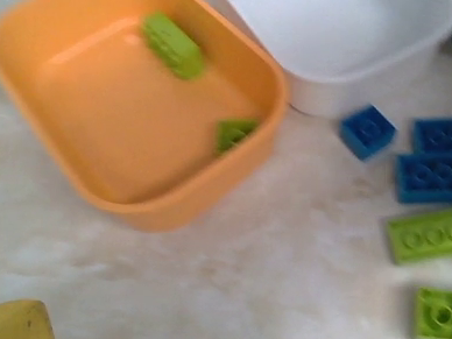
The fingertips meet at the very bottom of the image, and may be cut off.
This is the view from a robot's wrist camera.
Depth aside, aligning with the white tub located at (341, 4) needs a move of 6.3cm right and 1.1cm up.
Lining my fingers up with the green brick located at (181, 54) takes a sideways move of 8.3cm left.
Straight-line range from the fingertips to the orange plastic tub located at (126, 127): 32.6cm.
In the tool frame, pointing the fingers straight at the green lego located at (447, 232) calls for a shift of 11.8cm right and 11.3cm down.
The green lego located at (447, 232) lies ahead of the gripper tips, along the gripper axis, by 19.6cm.
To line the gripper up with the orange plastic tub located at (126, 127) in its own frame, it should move 12.9cm left and 7.3cm down.
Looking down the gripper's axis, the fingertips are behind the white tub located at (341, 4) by 41.0cm.
